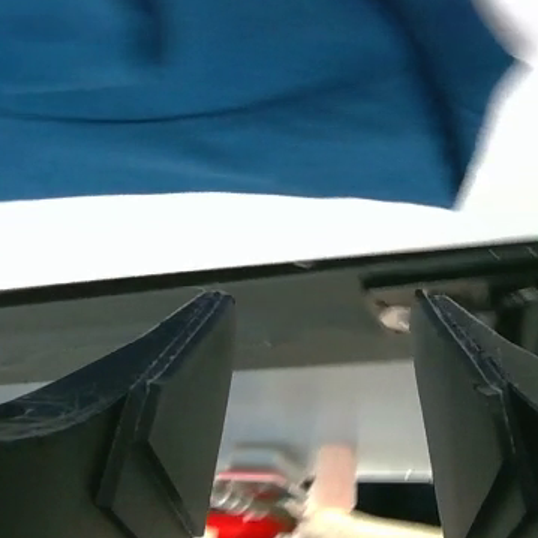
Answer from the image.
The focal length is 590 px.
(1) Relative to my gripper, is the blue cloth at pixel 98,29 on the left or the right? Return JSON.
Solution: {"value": "left"}
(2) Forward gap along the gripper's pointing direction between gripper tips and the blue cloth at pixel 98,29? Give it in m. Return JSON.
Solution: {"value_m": 0.082}
